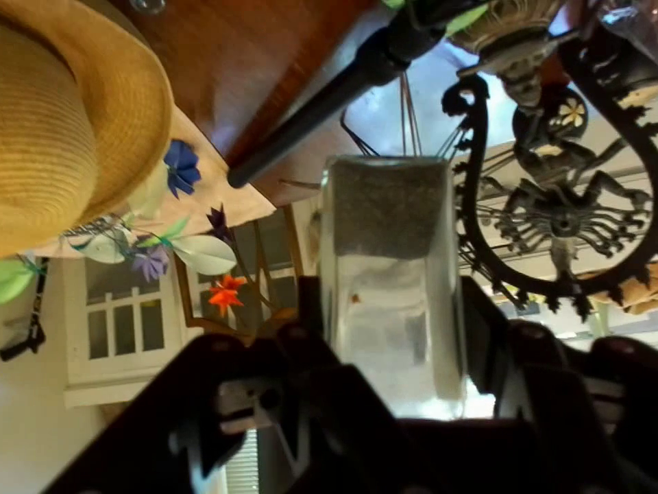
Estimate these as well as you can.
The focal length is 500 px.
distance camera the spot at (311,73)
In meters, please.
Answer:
0.421
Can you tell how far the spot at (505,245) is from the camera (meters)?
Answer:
0.363
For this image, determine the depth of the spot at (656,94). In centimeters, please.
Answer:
42.2
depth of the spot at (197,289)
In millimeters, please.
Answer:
1740
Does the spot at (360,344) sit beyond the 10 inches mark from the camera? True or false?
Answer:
false
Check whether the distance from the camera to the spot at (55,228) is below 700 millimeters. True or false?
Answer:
true
